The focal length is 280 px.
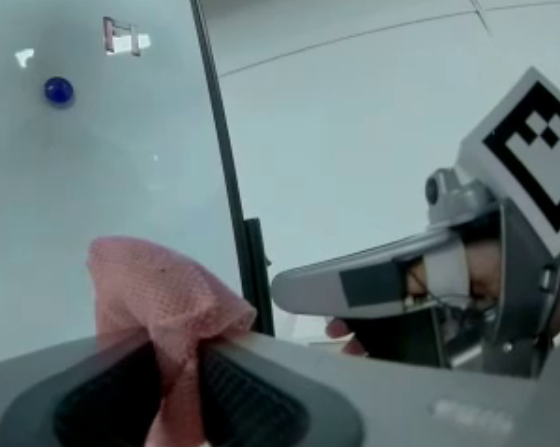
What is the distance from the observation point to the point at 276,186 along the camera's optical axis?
5.361ft

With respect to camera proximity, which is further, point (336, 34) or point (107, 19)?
point (336, 34)

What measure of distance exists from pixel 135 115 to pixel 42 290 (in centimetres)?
20.8

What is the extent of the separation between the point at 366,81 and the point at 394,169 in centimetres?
49.6

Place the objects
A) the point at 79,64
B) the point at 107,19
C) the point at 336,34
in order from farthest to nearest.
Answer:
the point at 336,34 → the point at 107,19 → the point at 79,64

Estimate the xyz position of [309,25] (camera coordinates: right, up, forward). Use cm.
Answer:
(25.9, 115.6, 153.3)

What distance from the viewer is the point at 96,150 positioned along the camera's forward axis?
8.86 inches

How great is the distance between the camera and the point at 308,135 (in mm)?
1595

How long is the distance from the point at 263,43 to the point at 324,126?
0.637 meters

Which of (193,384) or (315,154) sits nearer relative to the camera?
(193,384)

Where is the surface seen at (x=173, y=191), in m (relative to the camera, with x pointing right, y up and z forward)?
(-0.115, 0.034, 0.296)

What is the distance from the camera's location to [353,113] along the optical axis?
1.558m

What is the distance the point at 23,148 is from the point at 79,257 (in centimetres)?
11.1

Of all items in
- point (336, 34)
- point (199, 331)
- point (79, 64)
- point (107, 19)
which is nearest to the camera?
point (199, 331)

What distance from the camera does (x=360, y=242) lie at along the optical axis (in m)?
1.598

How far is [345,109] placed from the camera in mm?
1562

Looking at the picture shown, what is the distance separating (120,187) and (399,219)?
5.021 feet

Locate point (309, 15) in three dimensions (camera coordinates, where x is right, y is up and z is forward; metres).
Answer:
(0.270, 1.225, 1.531)

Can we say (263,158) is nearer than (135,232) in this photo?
No

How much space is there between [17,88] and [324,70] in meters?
1.654

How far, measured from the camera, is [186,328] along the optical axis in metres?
0.087

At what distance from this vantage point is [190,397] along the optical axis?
9.3 centimetres

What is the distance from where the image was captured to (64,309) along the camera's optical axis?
0.610 feet
